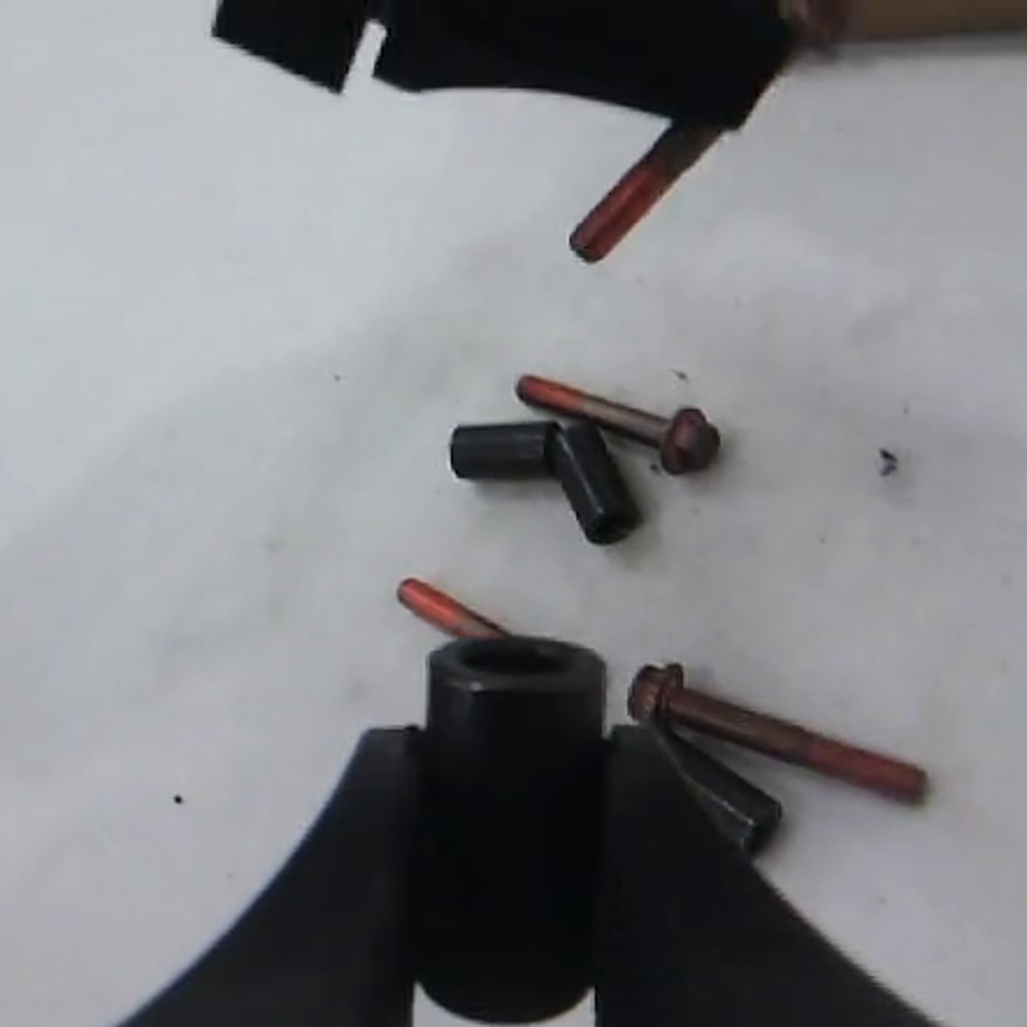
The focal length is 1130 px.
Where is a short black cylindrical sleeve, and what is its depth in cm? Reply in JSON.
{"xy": [516, 823], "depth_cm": 10.5}
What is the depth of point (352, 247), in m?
0.447
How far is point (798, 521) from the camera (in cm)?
31.9
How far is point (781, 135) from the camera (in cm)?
38.2
